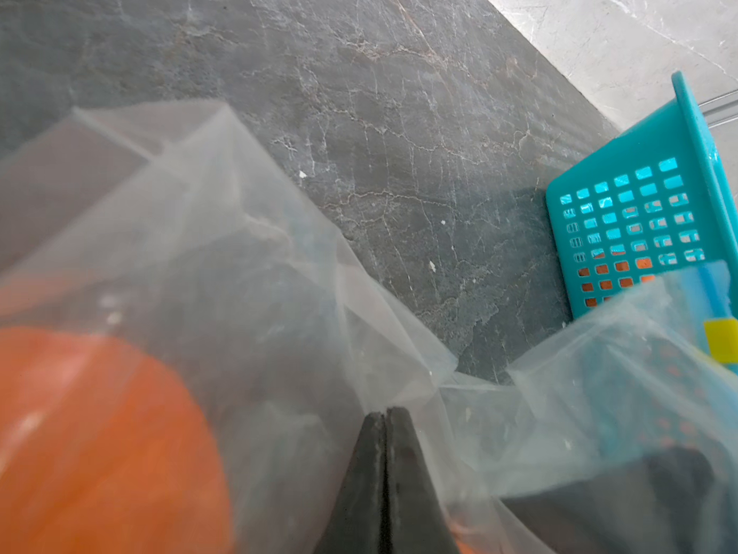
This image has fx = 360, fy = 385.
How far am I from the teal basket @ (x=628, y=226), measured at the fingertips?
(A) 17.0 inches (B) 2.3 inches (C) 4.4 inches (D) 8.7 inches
(D)
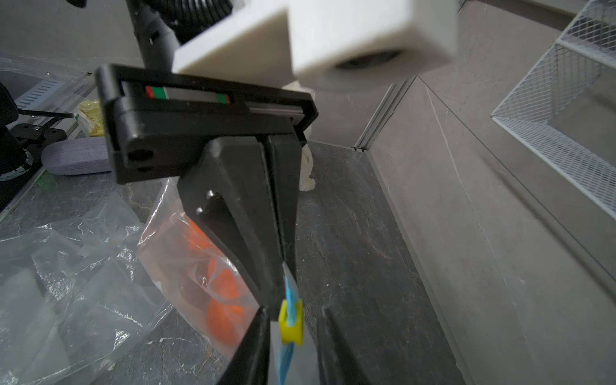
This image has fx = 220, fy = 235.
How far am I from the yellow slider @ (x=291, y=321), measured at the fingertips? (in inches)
0.4 inches
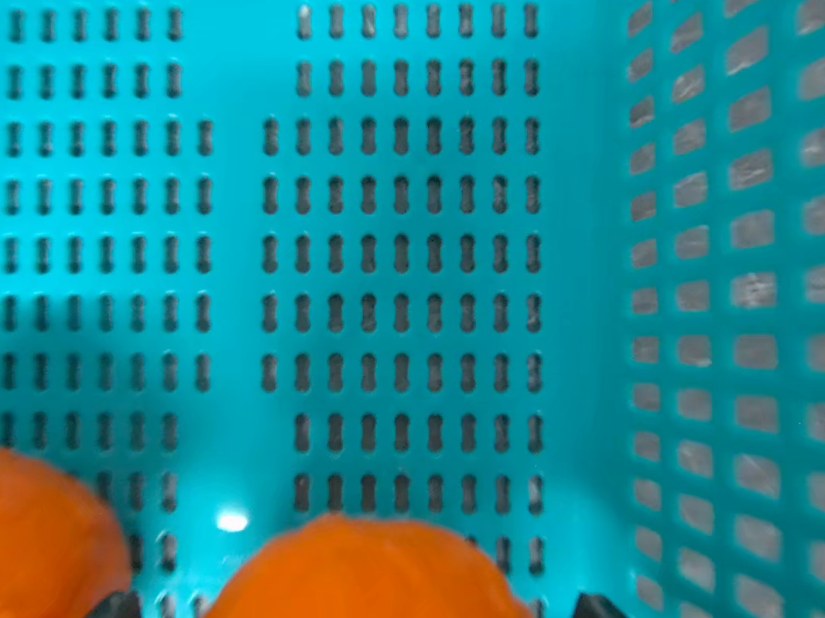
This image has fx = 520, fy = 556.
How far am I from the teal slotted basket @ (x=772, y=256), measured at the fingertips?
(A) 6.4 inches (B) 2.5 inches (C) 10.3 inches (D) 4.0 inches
(D)
